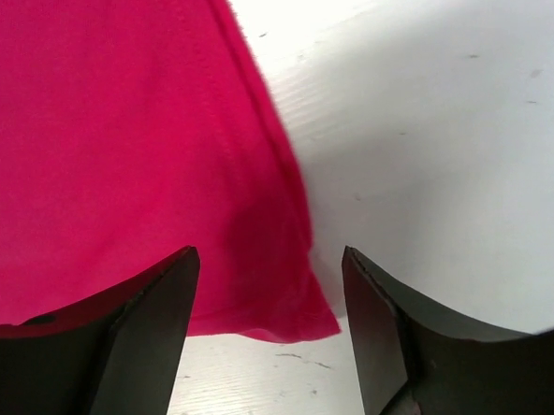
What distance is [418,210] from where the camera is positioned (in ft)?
0.588

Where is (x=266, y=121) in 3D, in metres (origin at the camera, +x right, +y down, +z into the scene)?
(-0.005, -0.039, 0.167)

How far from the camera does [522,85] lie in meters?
0.151

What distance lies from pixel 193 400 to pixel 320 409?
90mm

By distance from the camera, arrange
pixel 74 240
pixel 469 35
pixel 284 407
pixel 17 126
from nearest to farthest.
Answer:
pixel 469 35, pixel 17 126, pixel 74 240, pixel 284 407

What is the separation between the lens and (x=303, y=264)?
0.198m

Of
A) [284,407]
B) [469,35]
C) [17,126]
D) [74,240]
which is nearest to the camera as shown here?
[469,35]

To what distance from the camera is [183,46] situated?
15.6 centimetres

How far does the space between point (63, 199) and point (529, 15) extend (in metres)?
0.228

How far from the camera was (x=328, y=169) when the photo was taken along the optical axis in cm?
17.5

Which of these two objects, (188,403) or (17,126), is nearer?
(17,126)

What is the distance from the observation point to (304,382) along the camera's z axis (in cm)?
23.8

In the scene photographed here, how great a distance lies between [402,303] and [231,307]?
14.0cm

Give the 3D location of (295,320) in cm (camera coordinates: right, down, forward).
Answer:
(1.1, 6.6, 21.1)

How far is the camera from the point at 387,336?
0.084 meters

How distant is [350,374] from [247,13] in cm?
21.2

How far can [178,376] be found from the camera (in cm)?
24.7

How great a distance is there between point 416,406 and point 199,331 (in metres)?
0.174

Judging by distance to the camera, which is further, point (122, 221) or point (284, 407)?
point (284, 407)

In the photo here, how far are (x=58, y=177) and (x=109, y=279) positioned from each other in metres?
0.063

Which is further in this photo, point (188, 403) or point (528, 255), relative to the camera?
point (188, 403)

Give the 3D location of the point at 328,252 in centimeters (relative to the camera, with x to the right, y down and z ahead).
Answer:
(2.7, 2.4, 19.4)

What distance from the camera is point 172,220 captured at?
19.2cm
